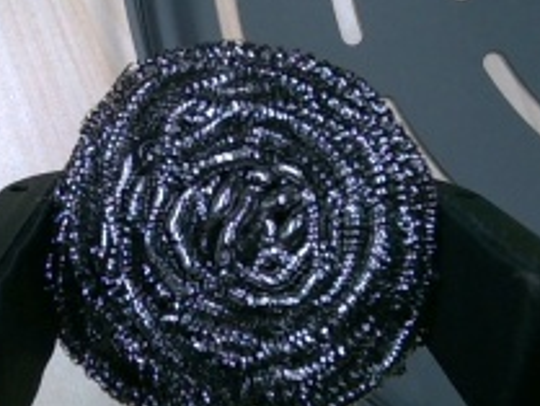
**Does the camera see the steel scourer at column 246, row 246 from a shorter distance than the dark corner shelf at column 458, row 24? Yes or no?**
Yes.

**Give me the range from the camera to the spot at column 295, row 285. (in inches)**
3.2 in.

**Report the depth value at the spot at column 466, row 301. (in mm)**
84 mm.

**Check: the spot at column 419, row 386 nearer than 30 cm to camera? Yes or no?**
Yes.

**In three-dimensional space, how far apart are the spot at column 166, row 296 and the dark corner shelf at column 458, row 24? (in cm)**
16.7 cm.

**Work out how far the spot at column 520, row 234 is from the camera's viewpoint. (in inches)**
3.3 in.

